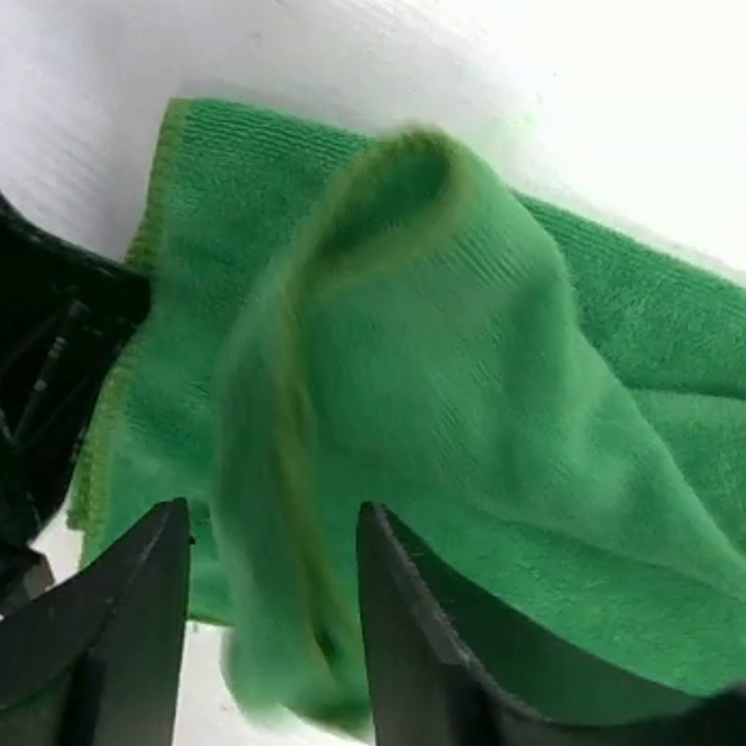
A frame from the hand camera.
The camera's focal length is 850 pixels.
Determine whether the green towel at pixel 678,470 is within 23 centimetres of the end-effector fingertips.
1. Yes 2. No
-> 1
